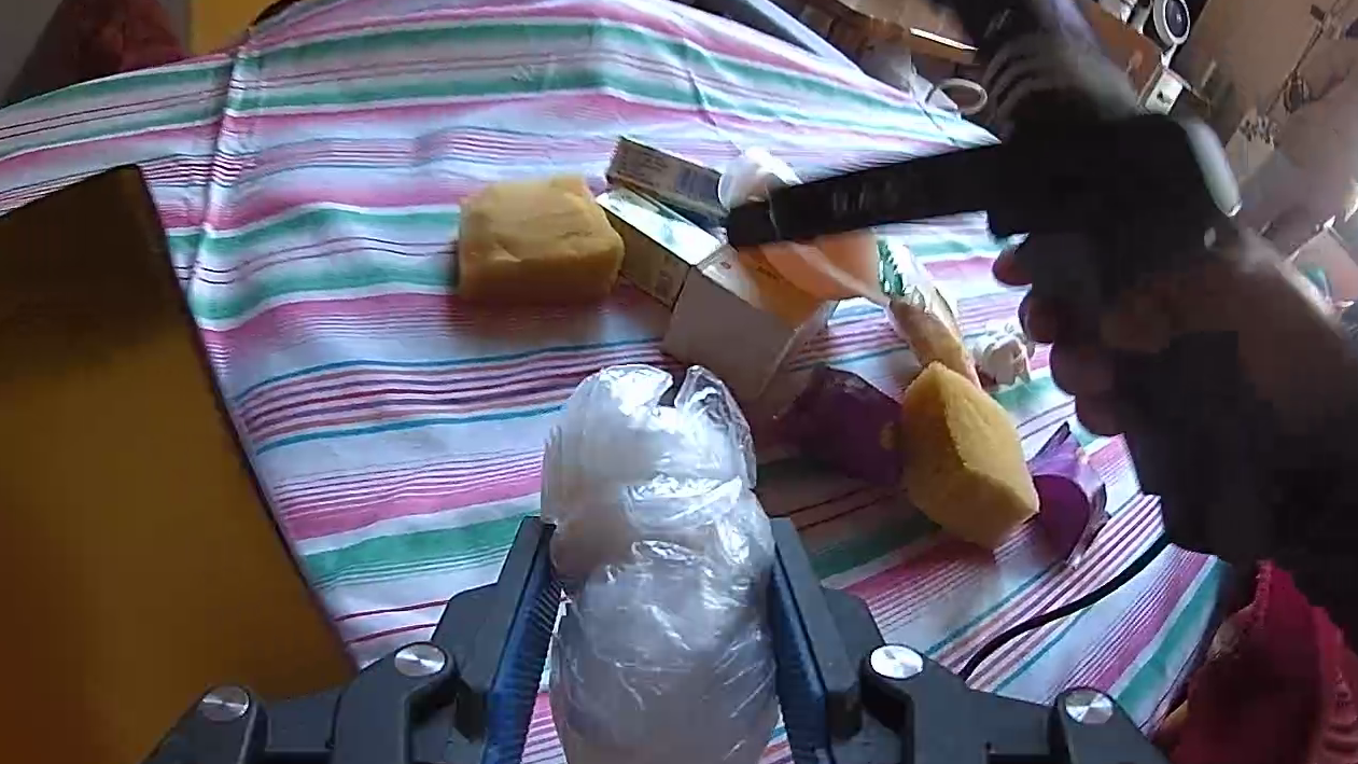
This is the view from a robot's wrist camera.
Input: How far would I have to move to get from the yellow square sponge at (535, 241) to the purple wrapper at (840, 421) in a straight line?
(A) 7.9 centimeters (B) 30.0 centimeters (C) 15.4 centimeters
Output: C
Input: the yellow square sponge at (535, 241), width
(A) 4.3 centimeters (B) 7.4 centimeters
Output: B
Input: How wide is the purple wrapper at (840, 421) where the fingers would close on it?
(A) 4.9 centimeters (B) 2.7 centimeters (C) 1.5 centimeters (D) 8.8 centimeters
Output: A
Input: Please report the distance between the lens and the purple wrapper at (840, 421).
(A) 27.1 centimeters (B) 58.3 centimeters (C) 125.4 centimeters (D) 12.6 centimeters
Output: A
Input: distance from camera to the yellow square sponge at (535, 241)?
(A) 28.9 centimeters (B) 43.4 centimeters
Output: A
